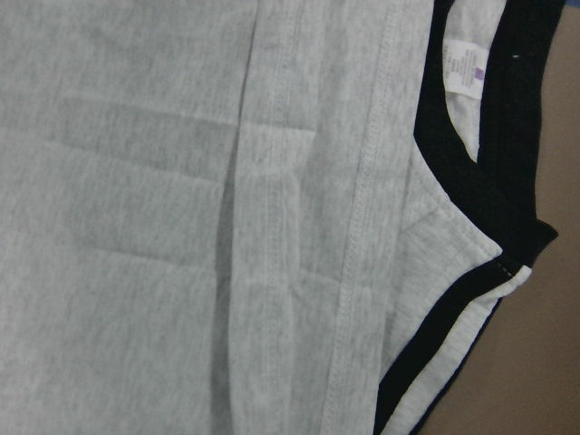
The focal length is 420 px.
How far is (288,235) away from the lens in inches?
7.34

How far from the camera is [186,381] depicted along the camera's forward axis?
7.03 inches

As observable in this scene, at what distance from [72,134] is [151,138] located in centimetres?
3.5

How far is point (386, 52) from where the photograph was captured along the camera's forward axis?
197 mm

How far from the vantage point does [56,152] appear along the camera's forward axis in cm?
18.5

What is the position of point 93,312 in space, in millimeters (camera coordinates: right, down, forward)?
(-84, 41, 179)

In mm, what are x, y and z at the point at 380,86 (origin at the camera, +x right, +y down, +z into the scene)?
(41, -60, 195)

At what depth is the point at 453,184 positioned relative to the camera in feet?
0.636

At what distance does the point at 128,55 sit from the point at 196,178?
6.4cm

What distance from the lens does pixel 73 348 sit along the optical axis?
6.98 inches

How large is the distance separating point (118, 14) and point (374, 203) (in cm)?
14.5

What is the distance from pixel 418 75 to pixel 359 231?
0.258 feet

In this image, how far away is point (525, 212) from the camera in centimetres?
19.5

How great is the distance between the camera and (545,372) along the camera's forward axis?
0.193 m

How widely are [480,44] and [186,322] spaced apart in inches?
7.45

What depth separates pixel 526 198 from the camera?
19.7 cm

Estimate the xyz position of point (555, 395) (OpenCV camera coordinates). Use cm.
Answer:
(12.3, 8.3, 19.3)

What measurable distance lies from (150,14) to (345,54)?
9.2 centimetres
